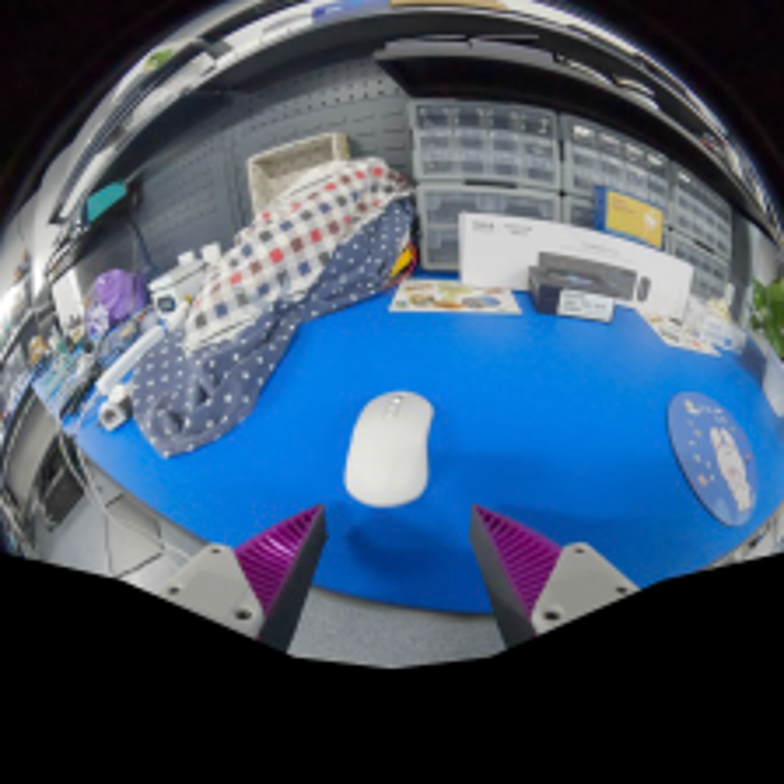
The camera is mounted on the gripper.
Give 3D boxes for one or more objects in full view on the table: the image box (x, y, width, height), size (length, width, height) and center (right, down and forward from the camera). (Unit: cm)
white computer mouse: [343, 392, 91, 116], [10.0, 6.2, 3.1], [0.1, 4.4, 24.1] cm

